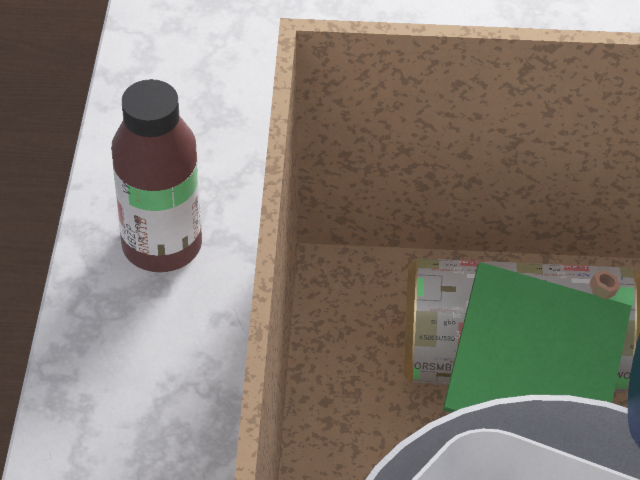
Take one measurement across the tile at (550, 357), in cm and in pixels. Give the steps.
True size ≈ 8.2 cm
Edge pixels: (460, 336), (617, 373)
Apparent size = sqrt((617 - 460)^2 + (373 - 336)^2) = 161 px
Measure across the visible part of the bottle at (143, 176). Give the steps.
True size ≈ 4.5 cm
Edge pixels: (114, 179), (197, 171)
Apparent size = sqrt((197 - 114)^2 + (179 - 171)^2) = 83 px
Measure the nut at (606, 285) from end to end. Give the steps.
True size ≈ 1.4 cm
Edge pixels: (592, 278), (617, 291)
Apparent size = sqrt((617 - 592)^2 + (291 - 278)^2) = 28 px
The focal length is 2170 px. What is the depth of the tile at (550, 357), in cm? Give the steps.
Depth = focal length * true size / apparent size = 2170 * 8.2 / 161 = 110.5 cm
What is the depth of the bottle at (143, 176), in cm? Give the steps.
Depth = focal length * true size / apparent size = 2170 * 4.5 / 83 = 117.7 cm
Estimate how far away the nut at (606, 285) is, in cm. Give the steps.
Depth = focal length * true size / apparent size = 2170 * 1.4 / 28 = 108.5 cm
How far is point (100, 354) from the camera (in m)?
1.179
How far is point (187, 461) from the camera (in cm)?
113.4
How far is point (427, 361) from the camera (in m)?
1.122
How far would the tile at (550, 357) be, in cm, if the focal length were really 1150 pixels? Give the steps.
Depth = focal length * true size / apparent size = 1150 * 8.2 / 161 = 58.6 cm
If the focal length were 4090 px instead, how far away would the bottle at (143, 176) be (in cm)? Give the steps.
Depth = focal length * true size / apparent size = 4090 * 4.5 / 83 = 221.7 cm
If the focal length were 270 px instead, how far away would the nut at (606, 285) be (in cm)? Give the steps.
Depth = focal length * true size / apparent size = 270 * 1.4 / 28 = 13.5 cm
